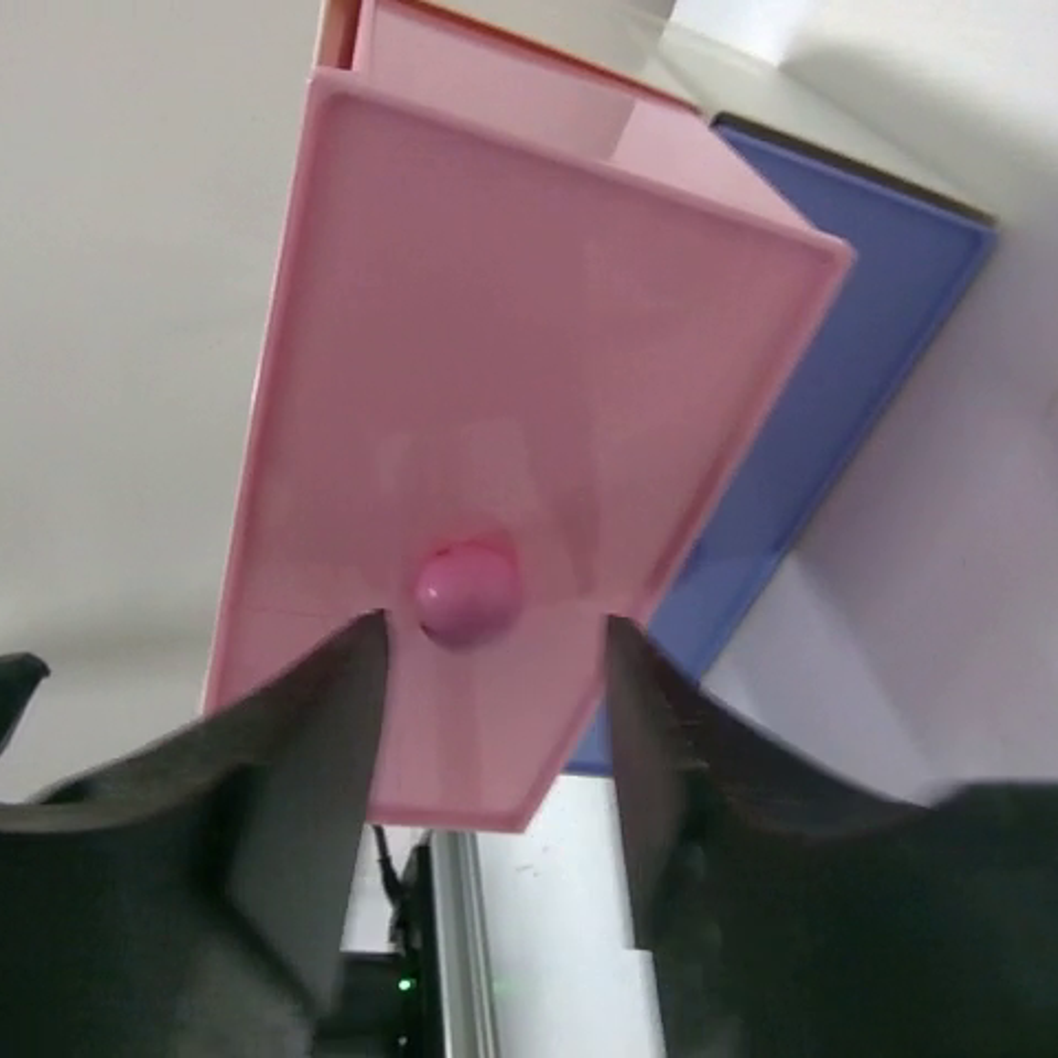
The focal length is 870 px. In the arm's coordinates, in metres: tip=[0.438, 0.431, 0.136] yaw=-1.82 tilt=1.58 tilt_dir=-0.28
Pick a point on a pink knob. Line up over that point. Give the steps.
Pink knob: at (466, 587)
Going straight down, the gripper lands at: (492, 633)
Error right in the image ≈ 0.005 m, ignoring height (the point only appears left of the landing spot because of the viewpoint)
Error up in the image ≈ 0.005 m
Image right, in the arm's axes = (cos(yaw), sin(yaw)) = (cos(-1.82), sin(-1.82)) = (-0.247, -0.969)
Image up, in the arm's axes = (-sin(yaw), cos(yaw)) = (0.969, -0.247)
Move = error right · image right + error up · image up = 0.005 · (-0.247, -0.969) + 0.005 · (0.969, -0.247) = (0.004, -0.006) m
Target = tip + move = (0.438, 0.431) + (0.004, -0.006) = (0.442, 0.425) m
Length of the move = √(0.004² + (-0.006)²) = 0.007 m
Lined up before the move (within 0.02 m)? 0.007 < 0.02, so yes
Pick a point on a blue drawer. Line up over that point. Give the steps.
Blue drawer: at (816, 422)
Going straight down, the gripper lands at: (492, 633)
Error right in the image ≈ -0.005 m, ignoring height (the point only appears right of the landing spot because of the viewpoint)
Error up in the image ≈ 0.100 m
Image right, in the arm's axes = (cos(yaw), sin(yaw)) = (cos(-1.82), sin(-1.82)) = (-0.247, -0.969)
Image up, in the arm's axes = (-sin(yaw), cos(yaw)) = (0.969, -0.247)
Move = error right · image right + error up · image up = -0.005 · (-0.247, -0.969) + 0.100 · (0.969, -0.247) = (0.098, -0.020) m
Target = tip + move = (0.438, 0.431) + (0.098, -0.020) = (0.536, 0.411) m
Length of the move = √(0.098² + (-0.020)²) = 0.100 m
Lined up before the move (within 0.02 m)? 0.100 ≥ 0.02, so no
